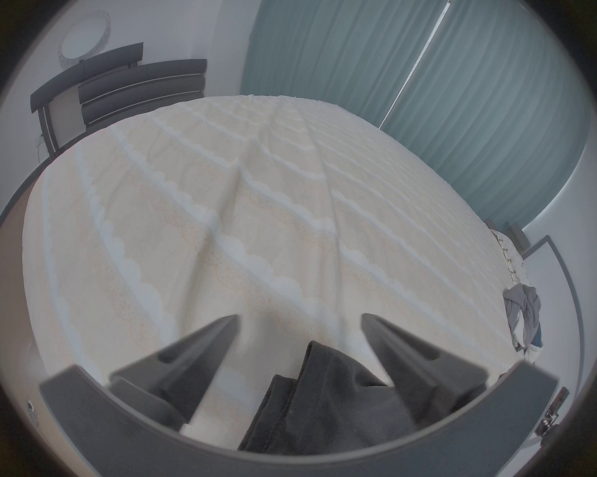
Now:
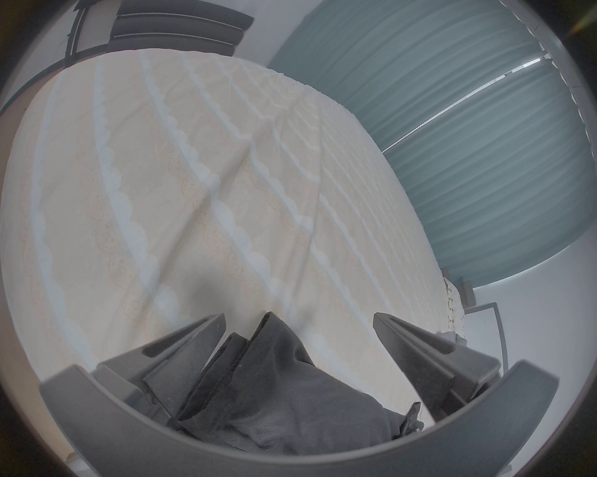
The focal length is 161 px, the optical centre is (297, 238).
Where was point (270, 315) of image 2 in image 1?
[312, 345]
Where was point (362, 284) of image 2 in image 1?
[412, 270]
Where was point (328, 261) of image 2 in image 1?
[365, 258]
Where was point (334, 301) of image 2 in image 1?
[387, 300]
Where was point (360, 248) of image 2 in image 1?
[397, 231]
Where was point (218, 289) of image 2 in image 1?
[247, 330]
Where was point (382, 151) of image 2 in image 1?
[379, 126]
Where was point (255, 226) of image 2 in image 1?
[270, 248]
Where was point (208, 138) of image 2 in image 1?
[197, 179]
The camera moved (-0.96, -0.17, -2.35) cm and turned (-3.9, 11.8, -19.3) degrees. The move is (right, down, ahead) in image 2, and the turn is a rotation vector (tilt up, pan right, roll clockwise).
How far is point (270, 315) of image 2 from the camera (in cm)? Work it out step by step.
In image 1: (312, 345)
Lens distortion: too large to triangulate
Estimated depth ≈ 12.1 cm
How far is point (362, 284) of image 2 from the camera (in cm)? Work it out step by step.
In image 1: (412, 270)
Lens distortion: too large to triangulate
Estimated depth ≈ 23.8 cm
